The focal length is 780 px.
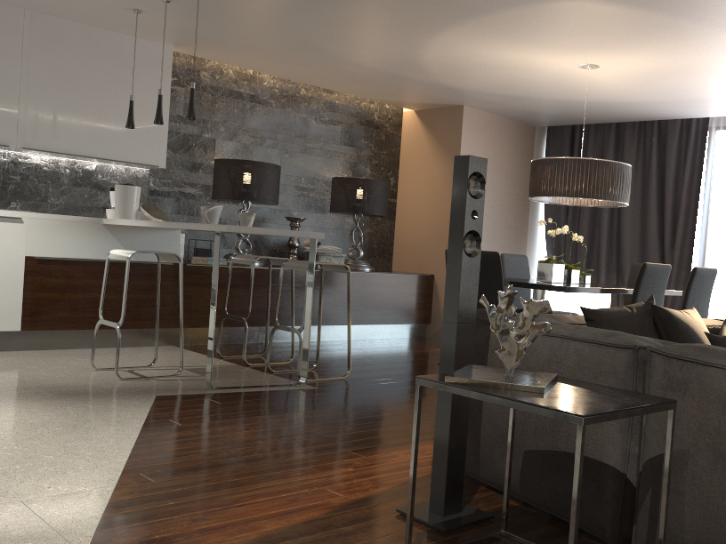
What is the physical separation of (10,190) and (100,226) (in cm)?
84

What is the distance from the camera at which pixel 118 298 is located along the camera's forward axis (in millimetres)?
6366

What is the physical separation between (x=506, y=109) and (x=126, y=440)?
19.0ft

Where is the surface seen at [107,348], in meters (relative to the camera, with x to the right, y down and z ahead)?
(-1.94, 0.59, 6.33)

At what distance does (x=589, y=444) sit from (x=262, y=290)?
490cm

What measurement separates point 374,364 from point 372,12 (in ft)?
8.77

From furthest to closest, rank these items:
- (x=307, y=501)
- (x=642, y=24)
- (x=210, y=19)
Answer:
(x=210, y=19) > (x=642, y=24) > (x=307, y=501)

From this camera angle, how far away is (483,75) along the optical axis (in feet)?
22.1

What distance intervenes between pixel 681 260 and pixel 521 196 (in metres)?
1.97

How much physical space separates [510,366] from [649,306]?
151cm

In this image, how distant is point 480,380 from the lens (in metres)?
2.17

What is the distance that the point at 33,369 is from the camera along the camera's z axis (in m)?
5.28

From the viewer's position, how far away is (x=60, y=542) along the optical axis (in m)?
2.42

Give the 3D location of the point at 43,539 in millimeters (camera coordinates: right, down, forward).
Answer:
(-930, 786, 2448)

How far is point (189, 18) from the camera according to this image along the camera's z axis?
5925mm

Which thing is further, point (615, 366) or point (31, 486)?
point (31, 486)

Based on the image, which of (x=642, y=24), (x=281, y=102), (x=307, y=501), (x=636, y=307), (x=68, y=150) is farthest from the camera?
(x=281, y=102)

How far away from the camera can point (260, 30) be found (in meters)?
6.06

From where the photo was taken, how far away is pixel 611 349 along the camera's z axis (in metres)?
2.52

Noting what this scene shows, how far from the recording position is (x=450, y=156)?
8.30 metres

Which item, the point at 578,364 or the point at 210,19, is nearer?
the point at 578,364

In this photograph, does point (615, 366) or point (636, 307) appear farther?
point (636, 307)

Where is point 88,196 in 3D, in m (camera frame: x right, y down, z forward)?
(-2.25, -0.63, 6.85)
